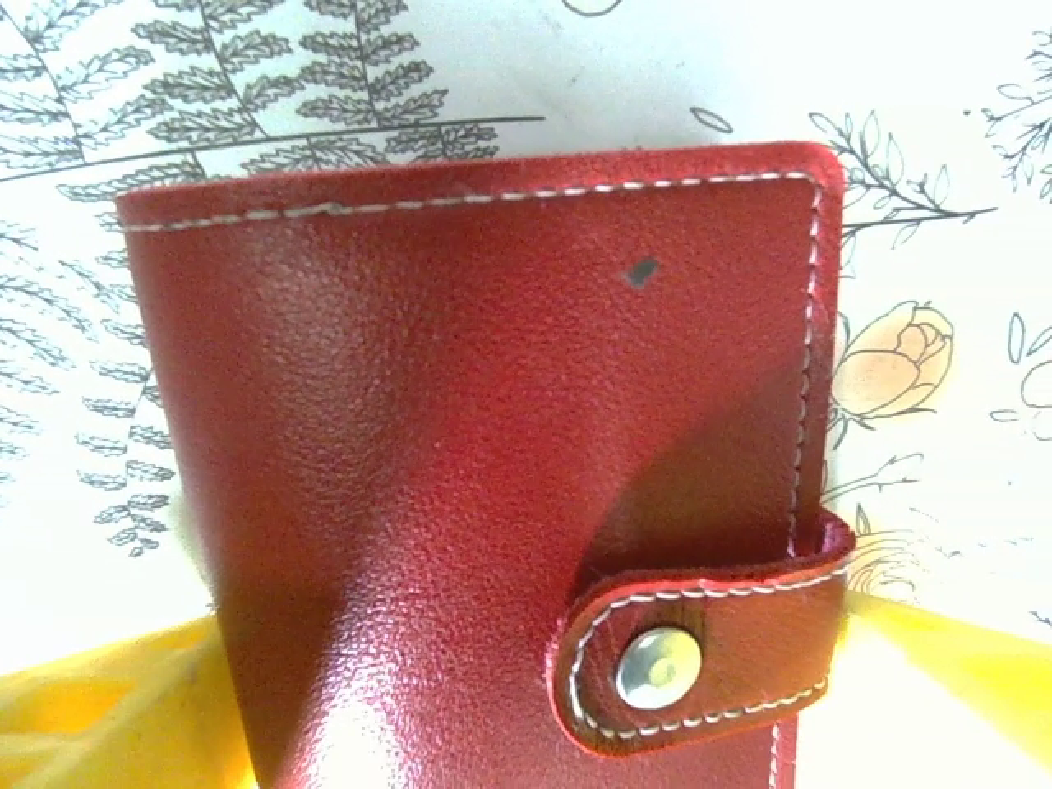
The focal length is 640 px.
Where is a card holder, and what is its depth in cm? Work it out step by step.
Location: (493, 444)
Opposite edges: (184, 482), (824, 465)
Size in pixels = √((824 − 184)² + (482 − 465)²) = 640 px
Real size ≈ 7.0 cm
Depth = focal length × real size / size in pixels = 640 × 7.0 / 640 = 7.0 cm
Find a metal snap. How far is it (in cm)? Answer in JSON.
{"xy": [658, 668], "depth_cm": 7.0}
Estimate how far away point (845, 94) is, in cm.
8.0
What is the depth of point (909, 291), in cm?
8.9
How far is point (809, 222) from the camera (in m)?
0.066
